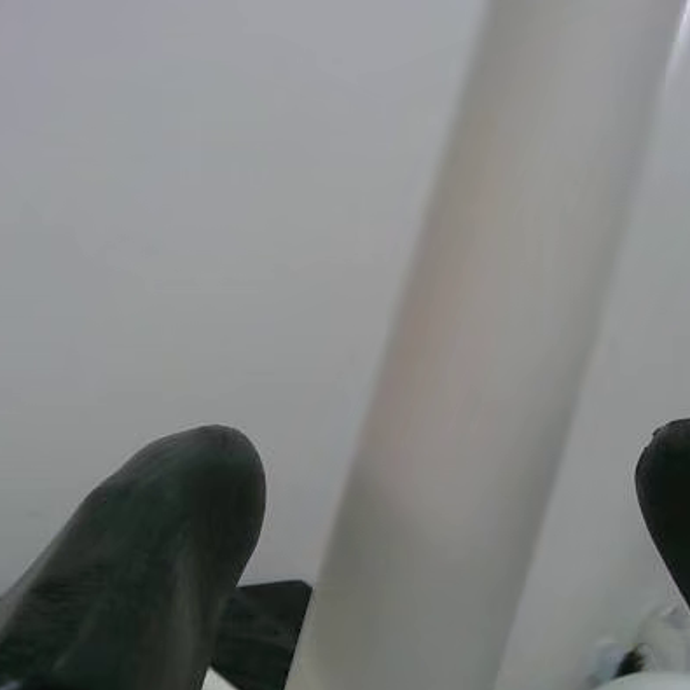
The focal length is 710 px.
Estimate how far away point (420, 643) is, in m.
0.098
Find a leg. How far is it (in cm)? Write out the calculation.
Pixel: (439, 437)
Edge pixels: (375, 392), (561, 447)
Span in pixels = sqrt((561 - 375)^2 + (447 - 392)^2) = 194 px
Real span: about 2.9 cm
Distance from the camera = focal length * real span / span in pixels = 710 * 2.9 / 194 = 10.6 cm
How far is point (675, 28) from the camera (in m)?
0.104
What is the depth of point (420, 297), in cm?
10.5
